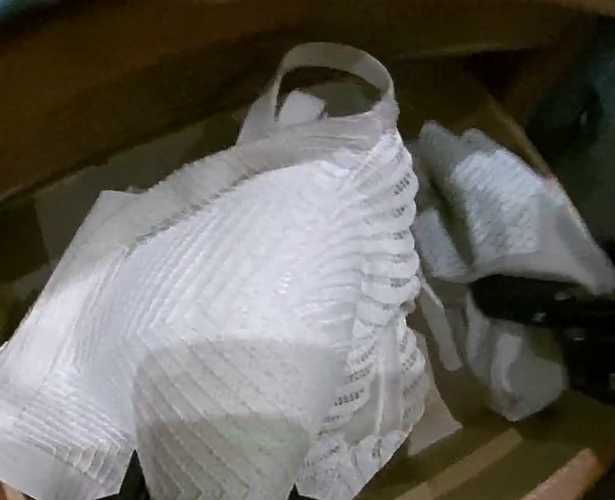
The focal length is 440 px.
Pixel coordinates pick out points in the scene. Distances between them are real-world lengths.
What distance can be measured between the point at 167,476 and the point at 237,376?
0.029 metres

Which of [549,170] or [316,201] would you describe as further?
[549,170]

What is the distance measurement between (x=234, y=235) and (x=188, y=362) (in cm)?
3.4

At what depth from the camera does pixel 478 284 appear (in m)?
0.201

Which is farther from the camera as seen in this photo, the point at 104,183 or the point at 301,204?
the point at 104,183

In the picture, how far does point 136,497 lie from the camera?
8.3cm

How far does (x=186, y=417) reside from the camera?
0.308 feet

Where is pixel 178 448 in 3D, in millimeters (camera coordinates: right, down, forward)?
(-29, 45, 91)

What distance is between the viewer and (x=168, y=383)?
0.097m

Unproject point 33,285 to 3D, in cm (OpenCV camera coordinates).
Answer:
(-18.1, 1.8, 25.4)

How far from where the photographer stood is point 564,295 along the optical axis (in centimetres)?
16.4

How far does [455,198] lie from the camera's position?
0.205 m

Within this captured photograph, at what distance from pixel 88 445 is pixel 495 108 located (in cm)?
31.0

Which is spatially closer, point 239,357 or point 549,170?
point 239,357

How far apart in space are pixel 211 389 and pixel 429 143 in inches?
6.88

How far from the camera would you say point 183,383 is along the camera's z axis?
9.7 cm

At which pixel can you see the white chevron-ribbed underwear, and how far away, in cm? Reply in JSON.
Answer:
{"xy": [215, 336], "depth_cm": 10.0}

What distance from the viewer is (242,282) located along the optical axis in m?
0.105
